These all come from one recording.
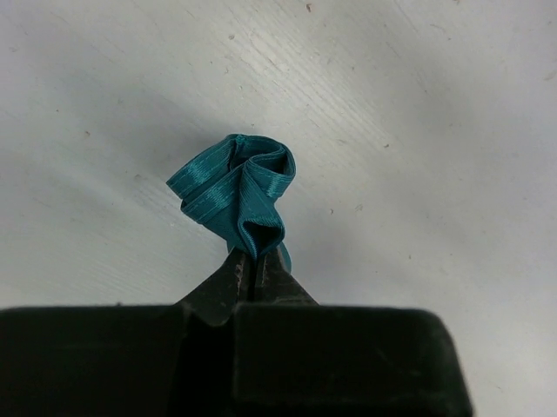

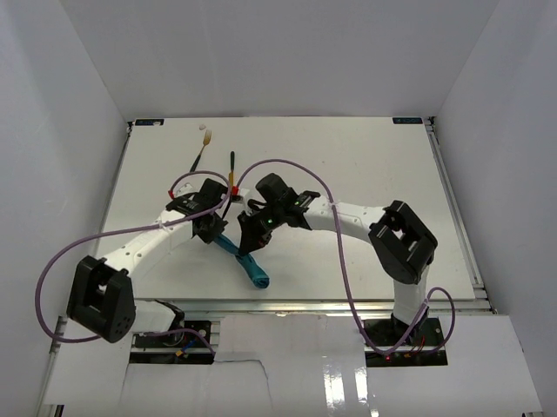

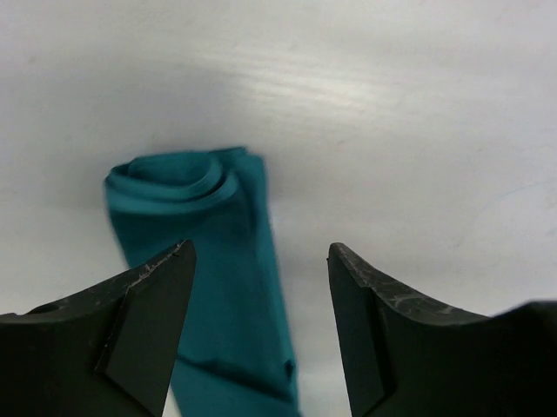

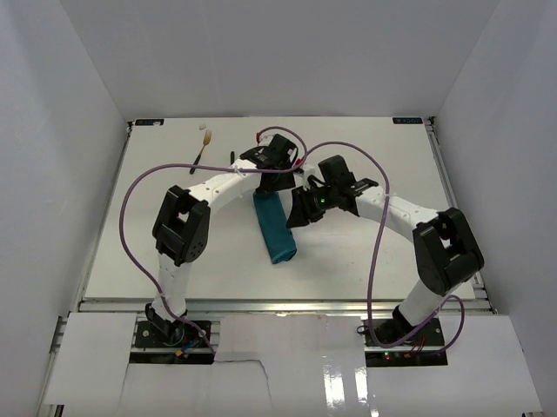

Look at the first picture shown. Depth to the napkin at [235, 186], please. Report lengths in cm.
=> Close to 14 centimeters.
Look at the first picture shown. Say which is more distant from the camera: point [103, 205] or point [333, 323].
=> I think point [103, 205].
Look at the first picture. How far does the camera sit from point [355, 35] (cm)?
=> About 19 centimeters from the camera.
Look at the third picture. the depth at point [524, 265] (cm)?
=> Roughly 26 centimeters from the viewpoint.
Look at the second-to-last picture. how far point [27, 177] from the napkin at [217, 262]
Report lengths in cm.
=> Just about 12 centimeters.
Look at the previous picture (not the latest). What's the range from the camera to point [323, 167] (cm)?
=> Estimated at 21 centimeters.
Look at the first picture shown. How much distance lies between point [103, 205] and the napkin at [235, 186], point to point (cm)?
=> approx 11 centimeters
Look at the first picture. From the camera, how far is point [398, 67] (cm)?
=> Point [398, 67] sits about 20 centimeters away.
